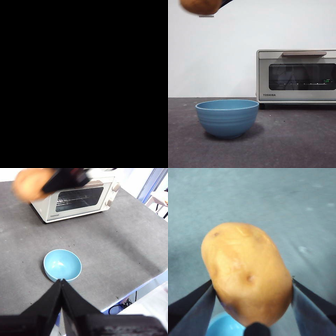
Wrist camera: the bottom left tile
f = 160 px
Question: alignment move for the potato located at 31,186 (cm)? Use a full sentence.
Answer: Getting the TCP in line with the potato located at 31,186 takes 4.9 cm to the left and 8.1 cm up.

Question: Along the gripper's pointing direction, would the bowl located at 62,265 lie beyond a 70 cm advance?
Answer: No

Question: Checking: how far is the potato located at 31,186 from my camera right now (cm)? Use a full sentence.
Answer: The range from the camera to the potato located at 31,186 is 25.5 cm.

